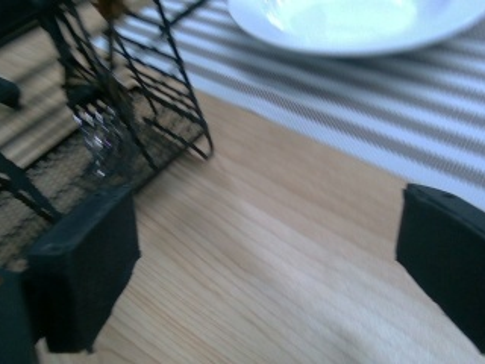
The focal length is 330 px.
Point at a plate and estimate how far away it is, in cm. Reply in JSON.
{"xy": [343, 28], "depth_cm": 29.9}
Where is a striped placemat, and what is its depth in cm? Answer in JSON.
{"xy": [441, 111], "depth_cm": 22.8}
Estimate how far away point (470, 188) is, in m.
0.188
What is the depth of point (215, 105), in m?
0.270
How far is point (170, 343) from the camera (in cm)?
16.5
